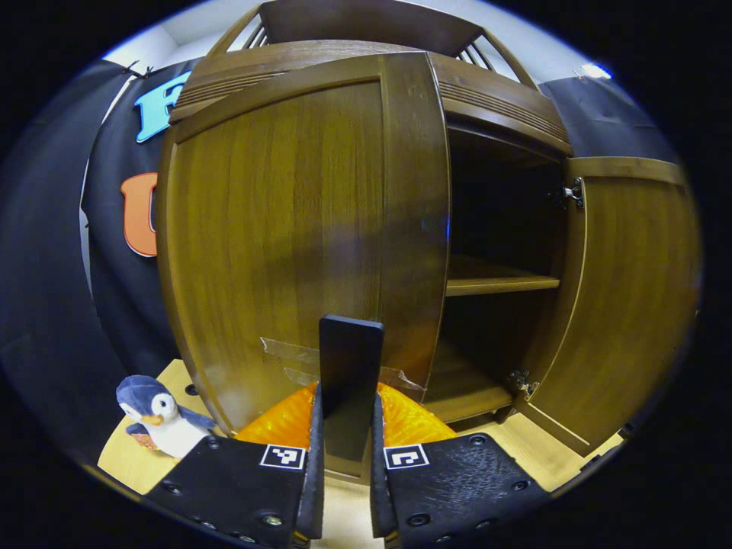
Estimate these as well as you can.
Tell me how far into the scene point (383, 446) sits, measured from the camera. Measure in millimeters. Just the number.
66
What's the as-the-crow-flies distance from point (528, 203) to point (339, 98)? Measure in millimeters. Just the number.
370
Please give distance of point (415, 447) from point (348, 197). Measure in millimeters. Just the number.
155
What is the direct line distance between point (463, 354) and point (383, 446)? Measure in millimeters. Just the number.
578
